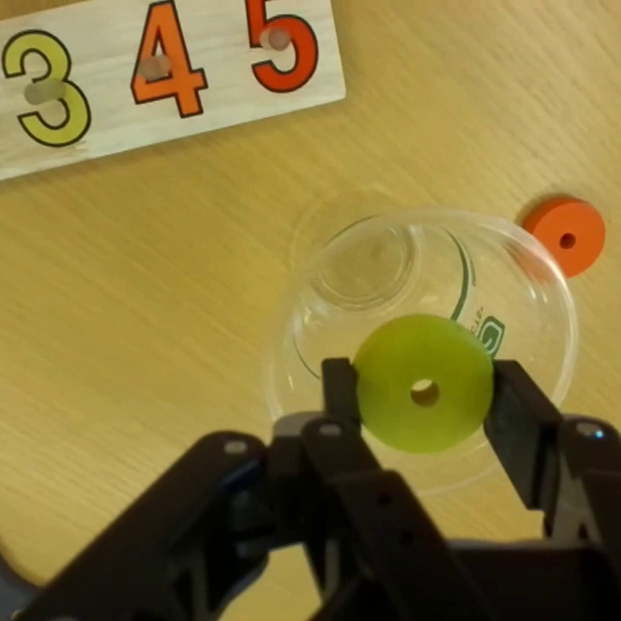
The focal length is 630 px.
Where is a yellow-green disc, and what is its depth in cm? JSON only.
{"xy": [392, 379], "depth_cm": 16.6}
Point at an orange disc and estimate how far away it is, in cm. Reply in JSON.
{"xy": [582, 237], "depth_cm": 28.6}
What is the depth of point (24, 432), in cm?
30.7
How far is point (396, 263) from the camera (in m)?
0.29
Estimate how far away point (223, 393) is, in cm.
31.0
